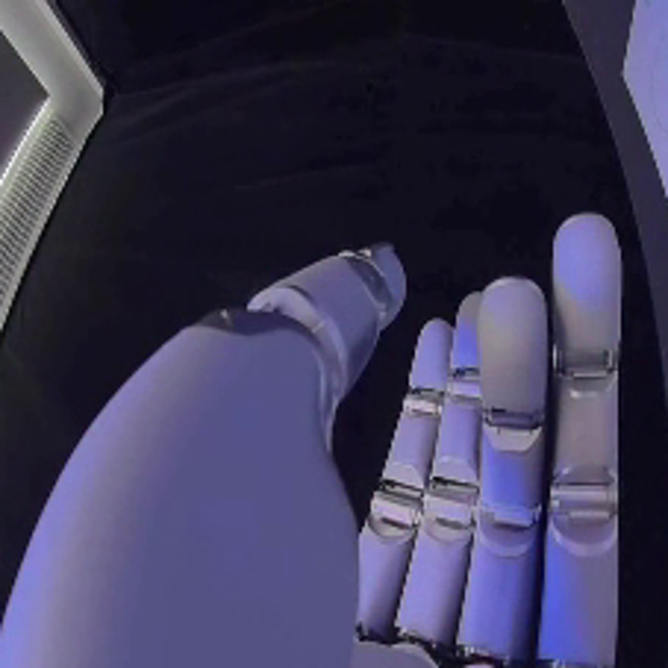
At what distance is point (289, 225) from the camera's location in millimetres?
838

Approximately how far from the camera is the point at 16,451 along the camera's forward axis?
0.862 metres

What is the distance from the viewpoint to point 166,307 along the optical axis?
0.865 meters

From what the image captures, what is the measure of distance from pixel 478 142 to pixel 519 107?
13.6cm

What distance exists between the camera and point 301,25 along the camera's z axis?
1.177 m

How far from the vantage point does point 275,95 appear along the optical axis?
41.41 inches

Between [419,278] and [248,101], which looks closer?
[419,278]

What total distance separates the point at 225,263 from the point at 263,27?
2.776ft

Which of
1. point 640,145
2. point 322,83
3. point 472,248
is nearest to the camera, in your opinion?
point 640,145

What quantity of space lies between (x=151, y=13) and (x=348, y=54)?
2.878ft

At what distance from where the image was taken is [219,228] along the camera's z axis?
2.977 ft

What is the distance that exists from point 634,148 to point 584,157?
46.7 cm

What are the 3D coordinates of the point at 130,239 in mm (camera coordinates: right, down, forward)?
(-563, -226, 1014)

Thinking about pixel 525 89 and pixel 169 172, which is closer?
pixel 525 89

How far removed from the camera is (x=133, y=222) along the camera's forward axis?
1.043 m

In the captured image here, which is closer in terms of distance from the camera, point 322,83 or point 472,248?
point 472,248

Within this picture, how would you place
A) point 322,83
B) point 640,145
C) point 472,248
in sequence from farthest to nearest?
1. point 322,83
2. point 472,248
3. point 640,145

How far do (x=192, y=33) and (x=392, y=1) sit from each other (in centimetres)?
79.3

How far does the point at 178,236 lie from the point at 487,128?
0.752 meters

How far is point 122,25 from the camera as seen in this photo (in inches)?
50.72

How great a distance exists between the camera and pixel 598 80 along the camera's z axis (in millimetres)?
377

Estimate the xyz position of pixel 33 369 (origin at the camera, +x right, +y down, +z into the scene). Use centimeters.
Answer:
(-88.6, 5.6, 96.0)

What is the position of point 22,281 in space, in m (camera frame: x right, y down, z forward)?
(-1.128, -0.195, 1.170)
